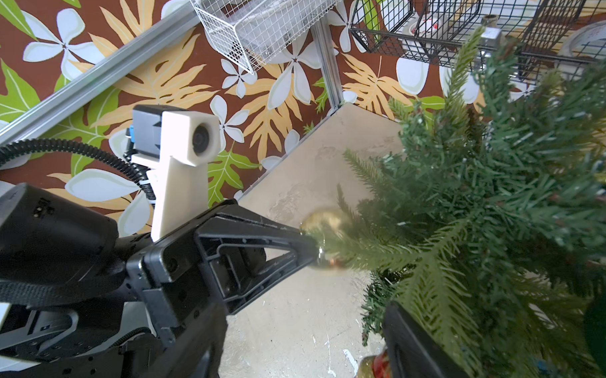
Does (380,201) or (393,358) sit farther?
(380,201)

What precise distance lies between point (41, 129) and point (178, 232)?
440mm

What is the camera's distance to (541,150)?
0.13 metres

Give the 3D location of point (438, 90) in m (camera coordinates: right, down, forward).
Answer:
(0.304, -0.206, 0.501)

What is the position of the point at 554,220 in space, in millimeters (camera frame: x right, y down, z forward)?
(125, 15, 112)

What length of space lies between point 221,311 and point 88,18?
0.52 meters

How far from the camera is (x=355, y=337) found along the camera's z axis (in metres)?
0.41

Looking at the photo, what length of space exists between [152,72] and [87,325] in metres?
0.44

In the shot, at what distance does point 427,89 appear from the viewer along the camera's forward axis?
1.709 ft

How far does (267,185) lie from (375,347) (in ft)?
1.51

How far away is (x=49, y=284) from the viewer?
0.462 feet

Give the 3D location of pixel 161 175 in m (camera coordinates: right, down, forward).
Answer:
(-0.090, -0.008, 0.142)

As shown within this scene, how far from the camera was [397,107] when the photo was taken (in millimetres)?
191

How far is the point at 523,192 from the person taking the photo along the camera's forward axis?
0.434 feet

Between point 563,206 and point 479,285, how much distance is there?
0.06 m

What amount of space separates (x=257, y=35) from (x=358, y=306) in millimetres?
503

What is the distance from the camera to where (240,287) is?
0.528ft

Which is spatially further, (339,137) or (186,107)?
(339,137)

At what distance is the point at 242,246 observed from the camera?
0.494 feet

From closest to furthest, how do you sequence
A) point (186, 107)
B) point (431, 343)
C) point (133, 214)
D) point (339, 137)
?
point (431, 343)
point (186, 107)
point (133, 214)
point (339, 137)

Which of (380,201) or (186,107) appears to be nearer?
(380,201)

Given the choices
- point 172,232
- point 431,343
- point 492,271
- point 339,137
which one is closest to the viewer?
point 431,343

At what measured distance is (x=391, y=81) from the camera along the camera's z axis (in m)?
0.58
